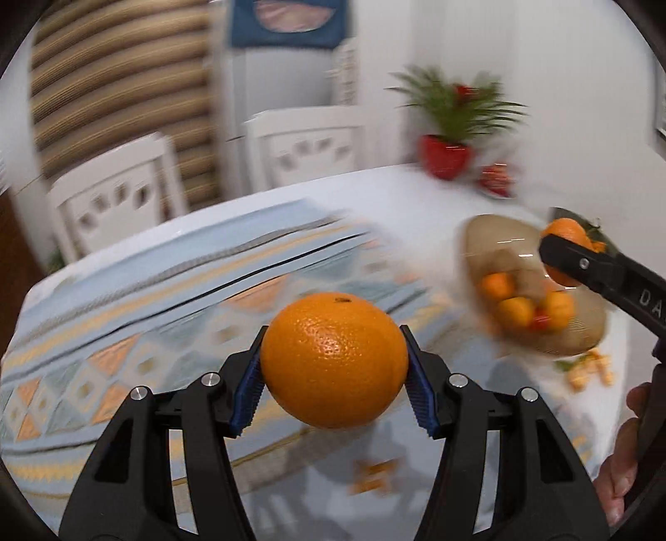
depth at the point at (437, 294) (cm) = 30
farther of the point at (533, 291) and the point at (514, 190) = point at (514, 190)
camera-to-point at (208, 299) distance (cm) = 28
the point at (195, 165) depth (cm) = 142
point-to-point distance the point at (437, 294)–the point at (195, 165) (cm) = 168
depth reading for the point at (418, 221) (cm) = 47
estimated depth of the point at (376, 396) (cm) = 8
